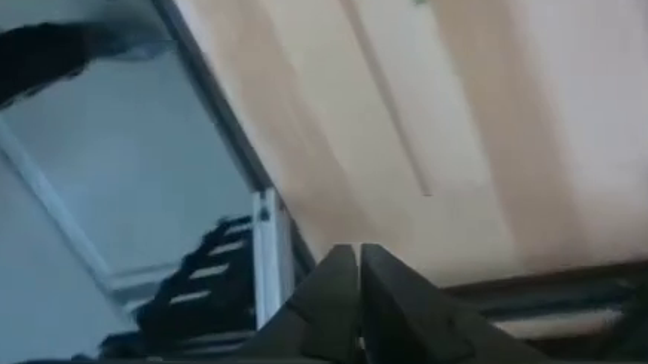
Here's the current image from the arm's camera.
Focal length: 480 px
**Who is nearer to the camera, the surface at (586, 179) or the surface at (295, 278)?
A) the surface at (295, 278) B) the surface at (586, 179)**
B

**Estimate the camera's range to the surface at (468, 97).
A) 1.186 m B) 0.568 m C) 0.272 m**
C

**Out of the surface at (376, 82) and the surface at (27, 162), which one is the farther away?
A) the surface at (27, 162) B) the surface at (376, 82)**
A

**Estimate how far the surface at (295, 278) lies from the surface at (376, 82) in the physical scene.
A) 0.082 m B) 0.045 m C) 0.025 m D) 0.151 m**
D

**If you stretched a string from the surface at (27, 162) straight to the surface at (586, 179), how long would it be?
A) 1.075 m B) 1.834 m**
B

**In terms of distance from the camera, does the surface at (30, 109) exceed the surface at (540, 162)?
A) No B) Yes**
B

